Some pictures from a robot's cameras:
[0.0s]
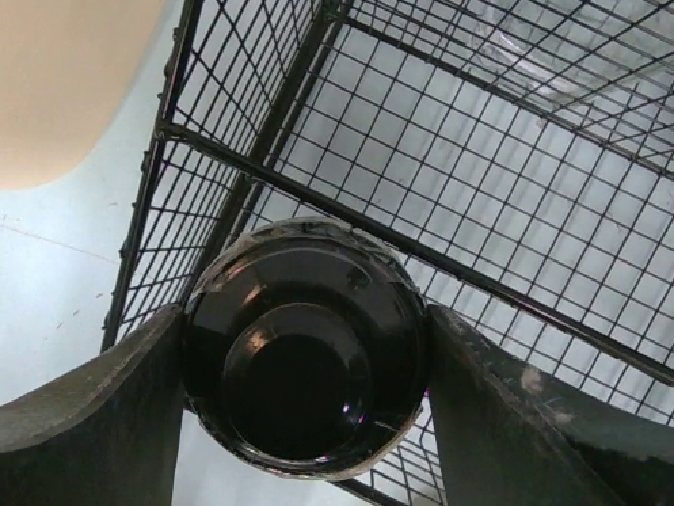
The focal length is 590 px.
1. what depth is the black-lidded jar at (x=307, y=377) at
Approx. 4.4 inches
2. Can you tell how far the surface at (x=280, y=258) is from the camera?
Approx. 4.8 inches
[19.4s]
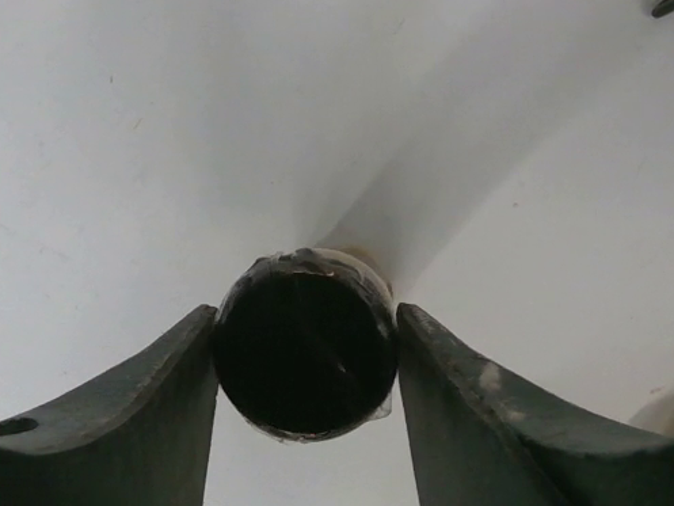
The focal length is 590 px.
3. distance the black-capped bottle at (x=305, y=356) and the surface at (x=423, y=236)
Approx. 4.6 inches
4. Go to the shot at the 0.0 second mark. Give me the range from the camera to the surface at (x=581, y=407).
Approx. 3.3 inches
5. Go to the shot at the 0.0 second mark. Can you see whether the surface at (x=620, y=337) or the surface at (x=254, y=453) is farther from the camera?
The surface at (x=620, y=337)
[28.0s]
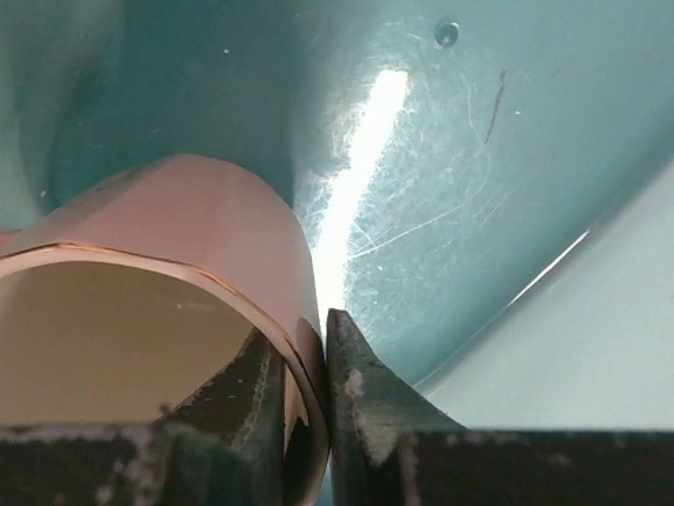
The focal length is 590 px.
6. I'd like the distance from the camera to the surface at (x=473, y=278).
Approx. 9.4 inches
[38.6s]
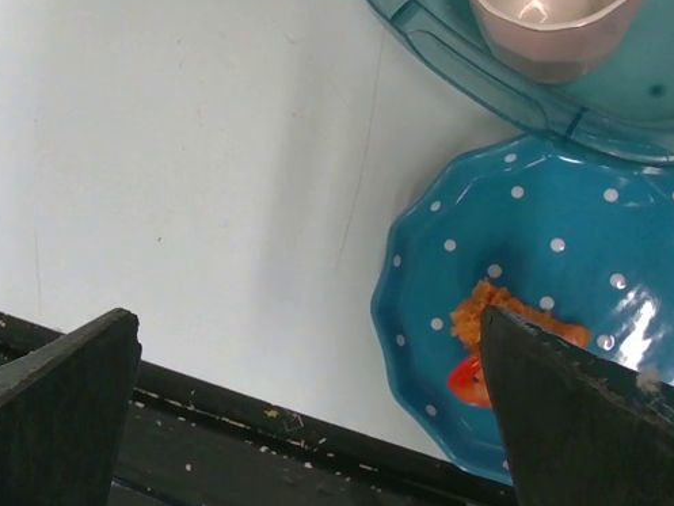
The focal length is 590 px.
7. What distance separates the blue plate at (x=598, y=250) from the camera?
Approx. 12.7 inches
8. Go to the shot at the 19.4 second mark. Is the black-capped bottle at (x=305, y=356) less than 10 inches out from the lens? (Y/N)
Y
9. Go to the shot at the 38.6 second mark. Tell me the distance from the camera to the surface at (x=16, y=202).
Approx. 18.4 inches
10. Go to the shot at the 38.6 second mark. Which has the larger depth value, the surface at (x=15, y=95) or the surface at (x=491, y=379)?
The surface at (x=15, y=95)
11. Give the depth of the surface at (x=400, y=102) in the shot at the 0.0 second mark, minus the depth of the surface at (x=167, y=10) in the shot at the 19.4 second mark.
2.3 inches
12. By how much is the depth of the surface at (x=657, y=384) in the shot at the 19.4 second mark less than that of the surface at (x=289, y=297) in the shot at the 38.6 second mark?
6.0 inches
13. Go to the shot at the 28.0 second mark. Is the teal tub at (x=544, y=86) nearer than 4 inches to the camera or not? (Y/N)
N
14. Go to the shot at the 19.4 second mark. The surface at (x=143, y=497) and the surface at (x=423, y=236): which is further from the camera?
The surface at (x=423, y=236)
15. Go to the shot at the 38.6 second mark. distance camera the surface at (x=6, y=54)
Approx. 18.8 inches
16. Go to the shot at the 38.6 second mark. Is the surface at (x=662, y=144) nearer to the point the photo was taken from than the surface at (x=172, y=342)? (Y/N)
Y
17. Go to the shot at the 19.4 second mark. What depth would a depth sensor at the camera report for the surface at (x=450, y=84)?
Approx. 8.8 inches
